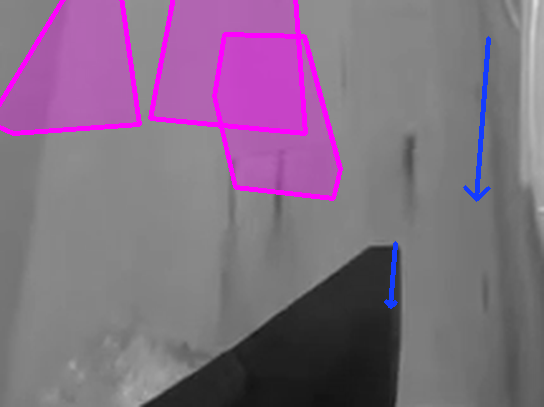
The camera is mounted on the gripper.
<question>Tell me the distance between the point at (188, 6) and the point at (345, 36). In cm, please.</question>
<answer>3.9</answer>
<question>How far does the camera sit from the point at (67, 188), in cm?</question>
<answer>18.7</answer>
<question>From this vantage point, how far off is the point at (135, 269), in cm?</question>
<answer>17.4</answer>
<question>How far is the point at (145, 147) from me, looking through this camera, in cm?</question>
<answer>18.2</answer>
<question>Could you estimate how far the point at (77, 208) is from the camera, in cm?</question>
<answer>18.5</answer>
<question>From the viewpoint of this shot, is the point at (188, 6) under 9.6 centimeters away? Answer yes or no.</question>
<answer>no</answer>
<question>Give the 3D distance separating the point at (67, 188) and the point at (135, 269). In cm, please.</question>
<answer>2.6</answer>
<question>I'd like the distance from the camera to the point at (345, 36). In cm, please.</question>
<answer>17.1</answer>
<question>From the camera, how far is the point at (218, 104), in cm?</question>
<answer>17.8</answer>
